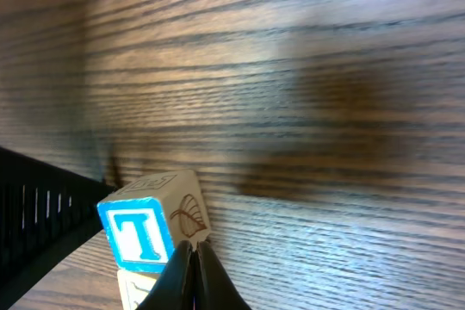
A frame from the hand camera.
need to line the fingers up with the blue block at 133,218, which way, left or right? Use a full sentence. From the hand's current position, the blue block at 133,218 is to the left.
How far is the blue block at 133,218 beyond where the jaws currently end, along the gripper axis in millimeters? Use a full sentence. The approach-axis offset between the TCP and the blue block at 133,218 is 11 mm.
